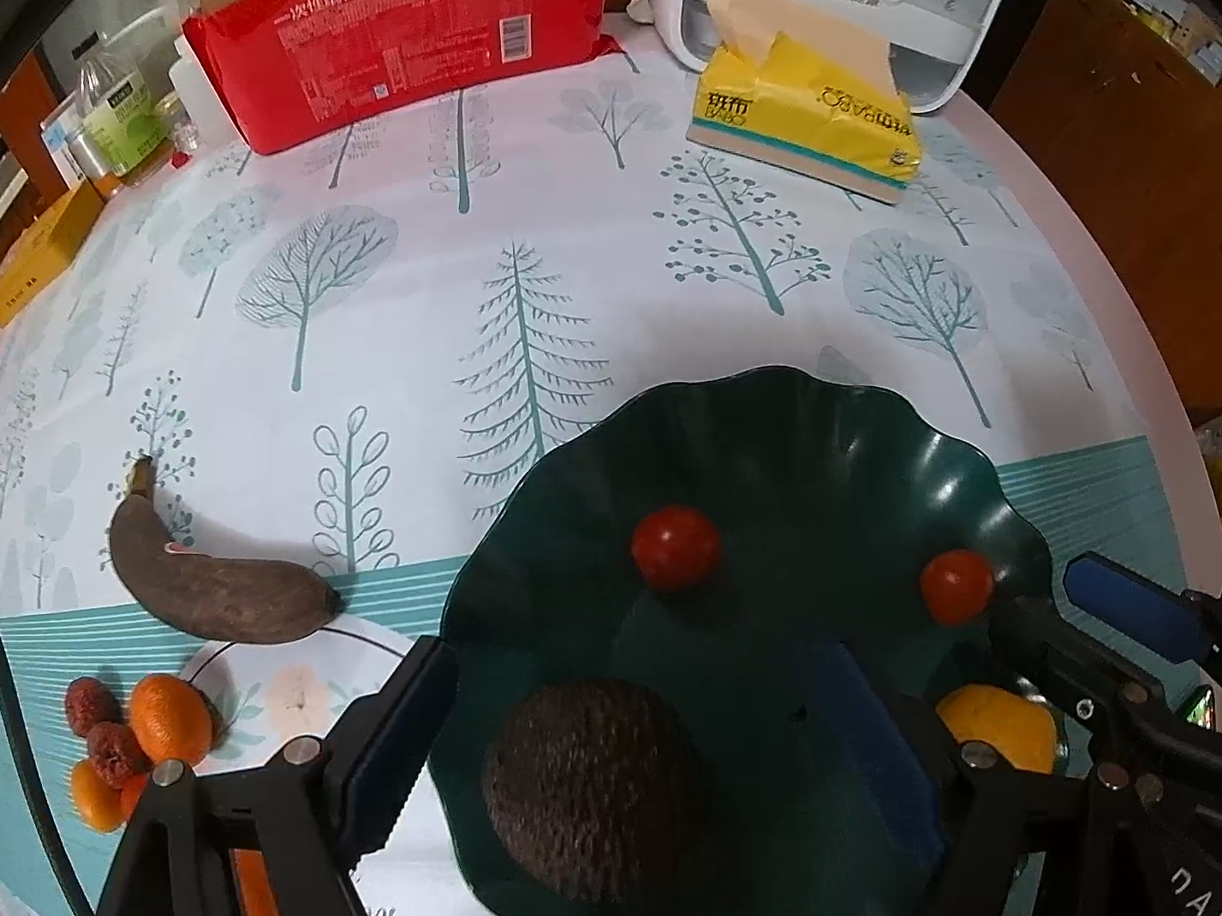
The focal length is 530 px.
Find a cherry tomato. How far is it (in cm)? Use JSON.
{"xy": [673, 547], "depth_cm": 15.9}
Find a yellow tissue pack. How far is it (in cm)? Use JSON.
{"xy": [797, 87], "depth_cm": 20.9}
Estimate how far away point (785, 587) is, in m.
0.18
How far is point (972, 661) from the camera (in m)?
0.17
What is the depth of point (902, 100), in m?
0.23
